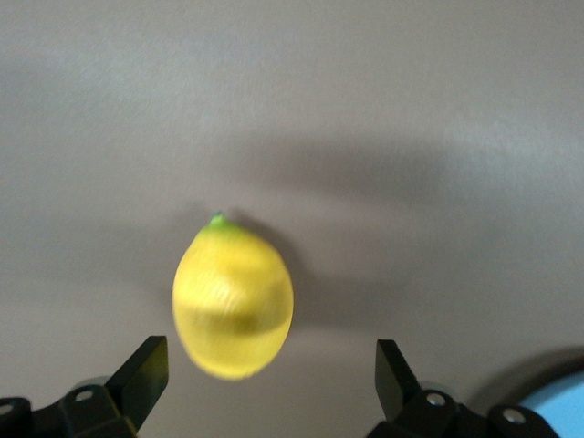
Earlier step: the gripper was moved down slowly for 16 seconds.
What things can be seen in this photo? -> A yellow lemon, two black gripper fingers and part of a light blue object are in view on a grey surface.
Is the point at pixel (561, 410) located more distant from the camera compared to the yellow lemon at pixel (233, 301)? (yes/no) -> Yes
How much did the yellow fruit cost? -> I can't tell its price from the photo.
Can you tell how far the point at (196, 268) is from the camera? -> 18 cm
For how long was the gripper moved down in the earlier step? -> 16 seconds
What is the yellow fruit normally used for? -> It is normally used to add a sour flavour to food and drinks.
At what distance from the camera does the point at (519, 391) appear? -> 26 cm
